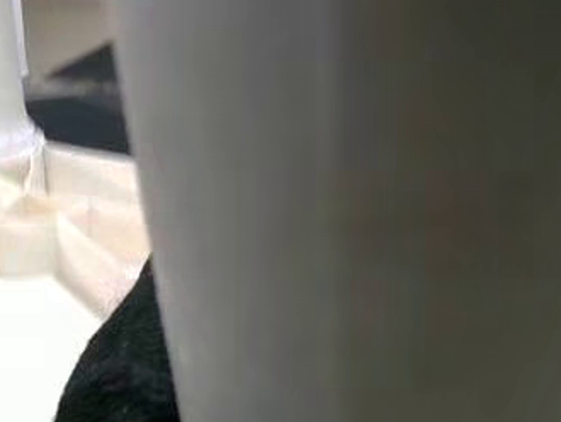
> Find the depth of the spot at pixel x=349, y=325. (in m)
Its depth is about 0.057 m.
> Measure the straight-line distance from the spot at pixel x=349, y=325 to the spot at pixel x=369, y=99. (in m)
It comes to 0.019 m.
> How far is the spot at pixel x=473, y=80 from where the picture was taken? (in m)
0.046 m or so.
